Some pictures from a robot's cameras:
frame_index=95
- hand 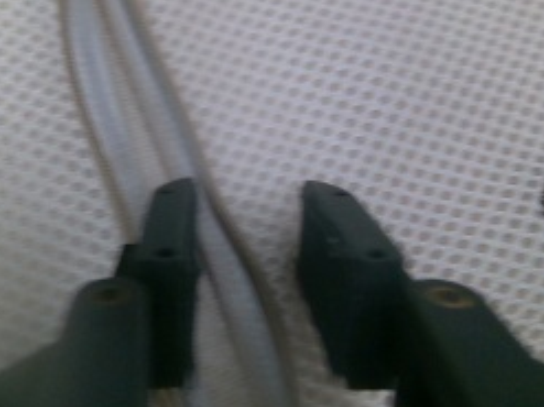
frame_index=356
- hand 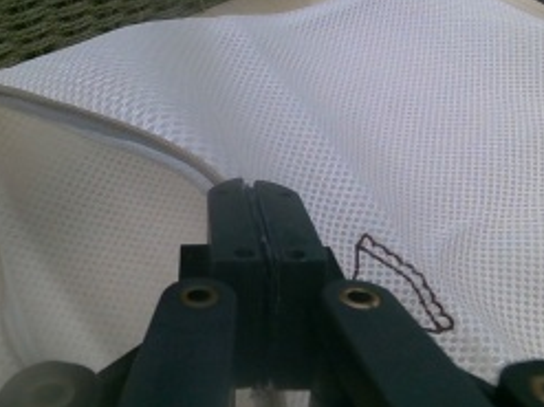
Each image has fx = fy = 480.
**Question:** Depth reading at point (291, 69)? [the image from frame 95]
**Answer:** ~10.2 centimetres.

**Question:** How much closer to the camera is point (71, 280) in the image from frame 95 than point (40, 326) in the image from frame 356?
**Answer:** 8.4 centimetres.

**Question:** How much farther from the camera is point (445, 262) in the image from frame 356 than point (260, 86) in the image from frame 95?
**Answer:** 14.0 centimetres.

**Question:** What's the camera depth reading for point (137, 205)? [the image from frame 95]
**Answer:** ~9.1 centimetres.

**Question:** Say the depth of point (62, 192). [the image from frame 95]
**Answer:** ~8.8 centimetres.

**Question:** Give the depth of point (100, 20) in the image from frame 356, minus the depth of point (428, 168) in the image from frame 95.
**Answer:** 18.8 centimetres.

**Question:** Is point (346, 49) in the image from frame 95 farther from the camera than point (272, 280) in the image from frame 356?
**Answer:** Yes.

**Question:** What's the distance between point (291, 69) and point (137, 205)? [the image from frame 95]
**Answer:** ~4.3 centimetres.

